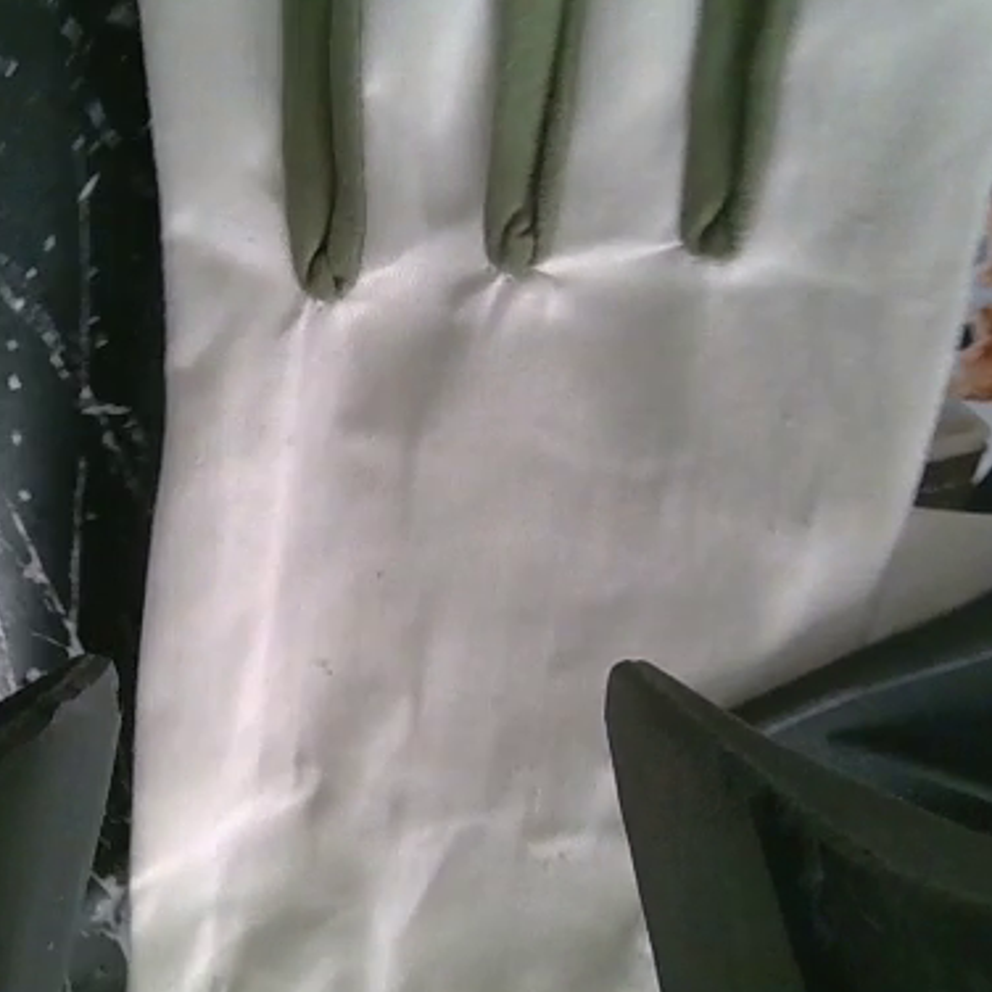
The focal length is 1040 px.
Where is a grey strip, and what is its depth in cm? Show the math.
Pixel: (328, 183)
Opposite edges: (283, 102), (360, 102)
Size in pixels = 360 - 283 = 77 px
Actual size: about 1.3 cm
Distance from the camera = focal length * actual size / size in pixels = 1040 * 1.3 / 77 = 17.6 cm
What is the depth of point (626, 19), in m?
0.168
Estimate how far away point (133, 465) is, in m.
0.214
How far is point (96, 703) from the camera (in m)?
0.138
